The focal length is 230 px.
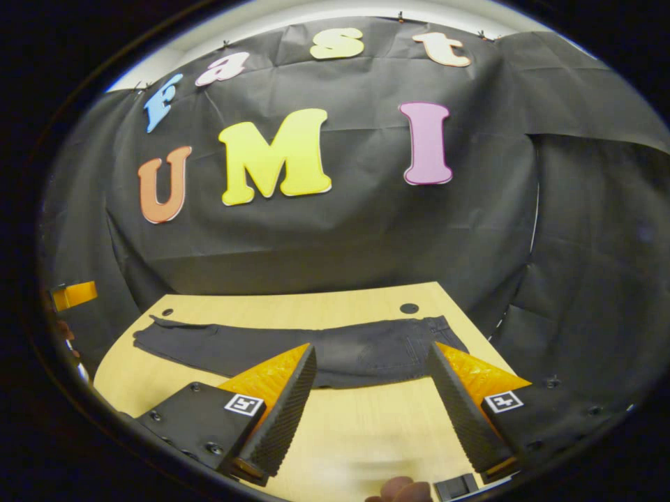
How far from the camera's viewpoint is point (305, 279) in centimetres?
72.6

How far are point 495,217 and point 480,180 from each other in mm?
150

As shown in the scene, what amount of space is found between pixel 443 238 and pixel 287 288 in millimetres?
552

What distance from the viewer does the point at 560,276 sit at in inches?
18.22

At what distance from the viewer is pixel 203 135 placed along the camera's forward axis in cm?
60.2

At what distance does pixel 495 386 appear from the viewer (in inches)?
2.64

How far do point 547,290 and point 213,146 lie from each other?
4.353 ft

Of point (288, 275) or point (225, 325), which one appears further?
point (288, 275)

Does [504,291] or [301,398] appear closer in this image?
[301,398]

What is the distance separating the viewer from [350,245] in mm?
683

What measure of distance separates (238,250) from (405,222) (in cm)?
54.9

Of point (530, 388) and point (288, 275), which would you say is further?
point (288, 275)

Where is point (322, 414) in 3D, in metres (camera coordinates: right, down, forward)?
(-0.036, 0.302, 0.274)

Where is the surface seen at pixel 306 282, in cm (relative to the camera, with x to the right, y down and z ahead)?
(-9.7, 11.8, 73.0)

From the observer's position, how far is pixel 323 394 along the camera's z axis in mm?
322

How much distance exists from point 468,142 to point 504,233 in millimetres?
375

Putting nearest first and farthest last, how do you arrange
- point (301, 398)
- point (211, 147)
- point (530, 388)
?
point (530, 388) < point (301, 398) < point (211, 147)

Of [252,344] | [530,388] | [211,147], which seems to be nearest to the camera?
[530,388]

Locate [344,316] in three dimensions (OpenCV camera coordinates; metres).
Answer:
(0.022, 0.199, 0.580)

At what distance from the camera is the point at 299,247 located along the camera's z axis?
2.265 feet

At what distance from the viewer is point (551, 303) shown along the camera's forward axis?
49.4cm

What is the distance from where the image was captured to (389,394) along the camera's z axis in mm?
306

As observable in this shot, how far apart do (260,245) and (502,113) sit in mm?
998
